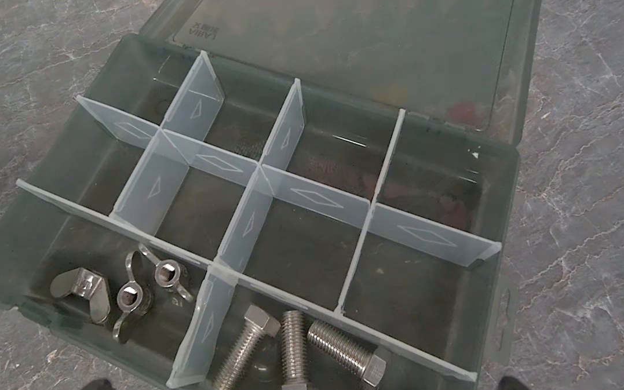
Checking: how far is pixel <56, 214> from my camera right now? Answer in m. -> 0.283 m
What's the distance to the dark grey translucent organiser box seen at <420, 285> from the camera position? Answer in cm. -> 26.2 cm
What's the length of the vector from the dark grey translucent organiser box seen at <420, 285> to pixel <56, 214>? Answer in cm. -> 26.5 cm
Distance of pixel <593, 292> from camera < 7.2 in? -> no
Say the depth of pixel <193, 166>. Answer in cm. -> 30.2 cm
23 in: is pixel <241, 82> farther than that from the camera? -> no
